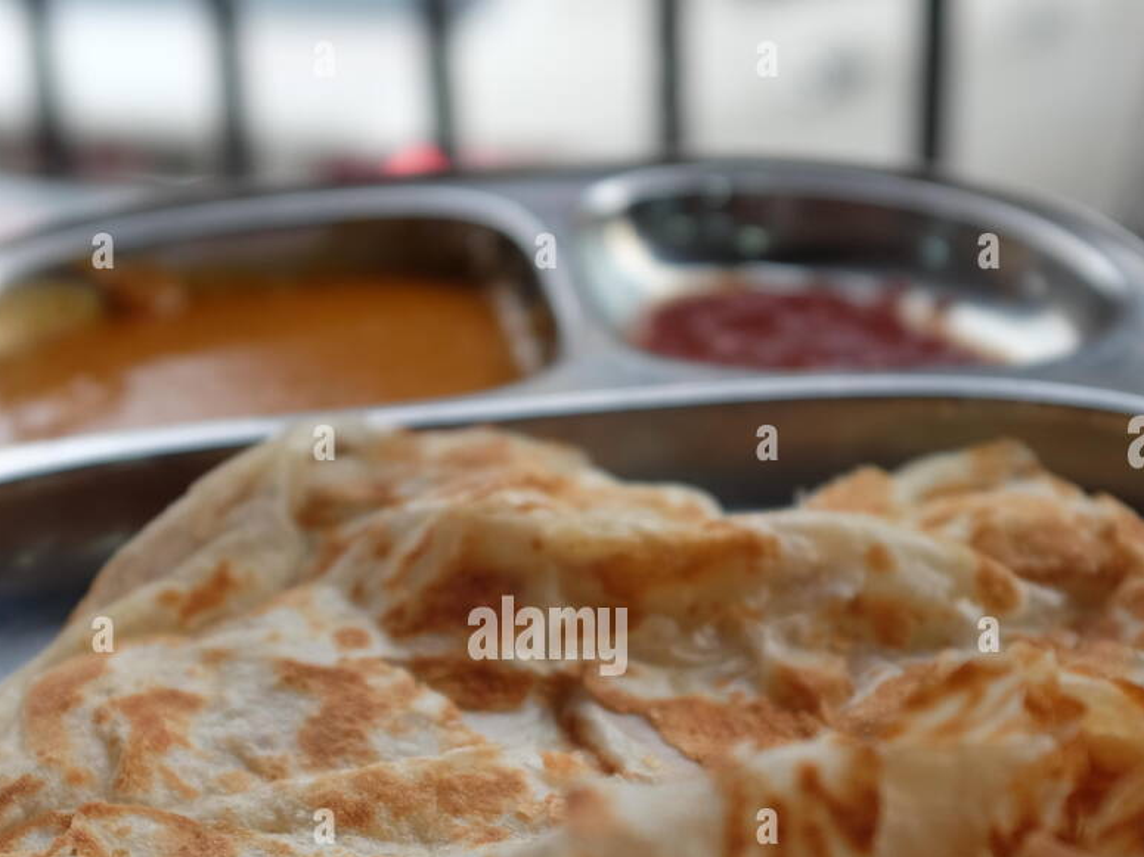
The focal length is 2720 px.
The longest measurement of the tray compartment at pixel <843, 255> is around 10 centimeters.
For the red chili sauce at pixel <796, 329> versus the flatbread, closer to the camera is the flatbread.
Measured along its longest side, the red chili sauce at pixel <796, 329> is about 6 centimeters.
